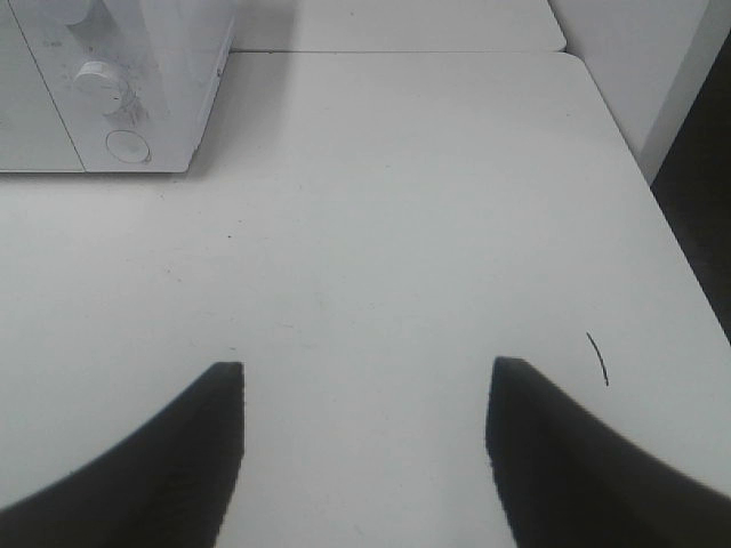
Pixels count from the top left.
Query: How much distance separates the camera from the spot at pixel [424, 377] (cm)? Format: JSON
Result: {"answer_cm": 40.3}
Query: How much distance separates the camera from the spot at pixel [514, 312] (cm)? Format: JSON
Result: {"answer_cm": 44.1}
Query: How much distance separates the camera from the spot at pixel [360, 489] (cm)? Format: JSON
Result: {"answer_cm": 35.2}
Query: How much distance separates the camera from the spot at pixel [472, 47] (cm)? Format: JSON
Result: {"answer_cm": 70.8}
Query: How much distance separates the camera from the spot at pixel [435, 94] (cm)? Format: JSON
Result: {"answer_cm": 64.0}
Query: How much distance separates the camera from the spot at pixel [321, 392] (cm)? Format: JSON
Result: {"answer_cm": 39.5}
